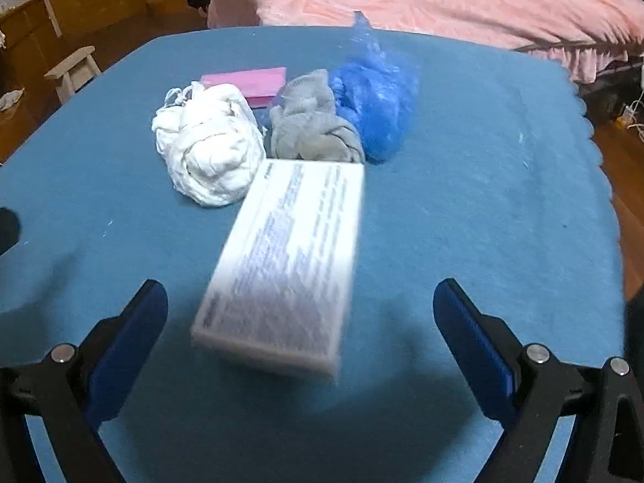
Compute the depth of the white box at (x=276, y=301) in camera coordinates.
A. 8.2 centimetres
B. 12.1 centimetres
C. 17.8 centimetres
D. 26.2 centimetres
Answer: B. 12.1 centimetres
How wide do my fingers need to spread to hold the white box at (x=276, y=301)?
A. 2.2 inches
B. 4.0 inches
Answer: A. 2.2 inches
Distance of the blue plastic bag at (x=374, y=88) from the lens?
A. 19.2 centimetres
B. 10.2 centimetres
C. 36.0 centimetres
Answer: A. 19.2 centimetres
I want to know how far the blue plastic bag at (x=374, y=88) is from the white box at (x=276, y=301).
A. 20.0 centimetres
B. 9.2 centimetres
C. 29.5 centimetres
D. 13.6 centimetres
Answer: D. 13.6 centimetres
